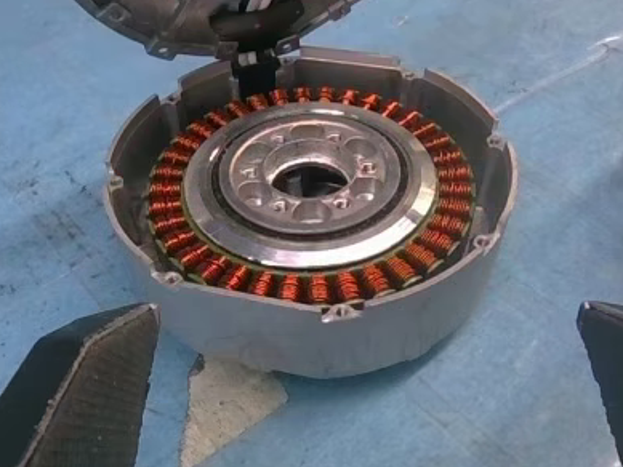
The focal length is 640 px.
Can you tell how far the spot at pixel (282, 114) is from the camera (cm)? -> 16.8 centimeters.
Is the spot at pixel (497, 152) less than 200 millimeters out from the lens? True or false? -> True.
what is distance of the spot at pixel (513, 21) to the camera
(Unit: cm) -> 25.7 centimeters.
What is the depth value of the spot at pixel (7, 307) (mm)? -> 164 millimeters.
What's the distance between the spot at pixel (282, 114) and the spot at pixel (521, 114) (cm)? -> 8.9 centimeters.
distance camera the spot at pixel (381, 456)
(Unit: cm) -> 13.0 centimeters.
